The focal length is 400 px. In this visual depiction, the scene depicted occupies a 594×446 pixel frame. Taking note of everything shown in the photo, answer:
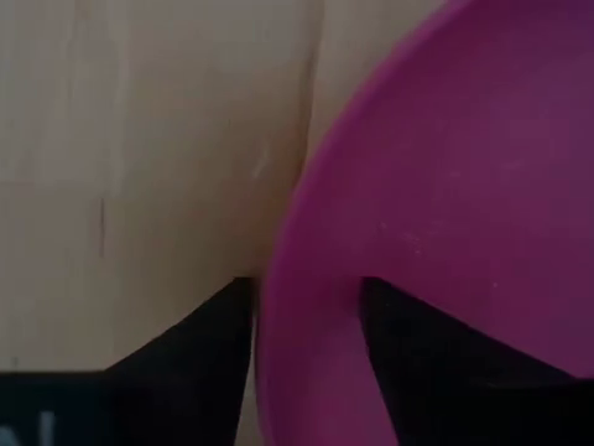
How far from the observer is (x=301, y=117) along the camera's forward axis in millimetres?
97

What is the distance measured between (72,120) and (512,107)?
0.107m

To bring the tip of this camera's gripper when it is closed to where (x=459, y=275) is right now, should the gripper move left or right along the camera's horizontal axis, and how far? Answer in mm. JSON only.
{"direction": "right", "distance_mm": 39}

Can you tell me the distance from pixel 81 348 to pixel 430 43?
119mm

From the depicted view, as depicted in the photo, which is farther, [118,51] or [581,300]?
[581,300]

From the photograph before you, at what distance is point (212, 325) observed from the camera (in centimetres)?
7.3

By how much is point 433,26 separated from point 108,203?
8.9 cm

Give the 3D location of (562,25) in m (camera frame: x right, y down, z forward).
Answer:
(0.061, -0.046, 0.096)

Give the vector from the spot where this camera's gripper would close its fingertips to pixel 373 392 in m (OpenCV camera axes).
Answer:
(0.017, 0.027, 0.003)

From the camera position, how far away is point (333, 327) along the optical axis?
10.7cm

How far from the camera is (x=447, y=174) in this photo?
0.100m

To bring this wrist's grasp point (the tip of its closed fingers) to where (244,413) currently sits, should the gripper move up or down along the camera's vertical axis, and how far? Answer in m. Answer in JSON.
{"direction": "down", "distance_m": 0.035}

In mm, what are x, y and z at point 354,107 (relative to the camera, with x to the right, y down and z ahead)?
(13, -27, 94)

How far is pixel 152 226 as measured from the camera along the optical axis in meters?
0.101

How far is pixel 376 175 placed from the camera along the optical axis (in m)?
0.098

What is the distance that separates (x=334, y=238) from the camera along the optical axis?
0.332 feet

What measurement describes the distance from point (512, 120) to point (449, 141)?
0.052 feet

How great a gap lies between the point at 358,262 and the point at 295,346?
0.028 m

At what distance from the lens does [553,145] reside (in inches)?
4.00

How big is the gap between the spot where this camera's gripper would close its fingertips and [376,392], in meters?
0.033

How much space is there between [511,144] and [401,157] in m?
0.028

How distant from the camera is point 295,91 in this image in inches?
3.77

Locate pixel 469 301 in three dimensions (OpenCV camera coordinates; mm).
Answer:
(46, 21, 110)
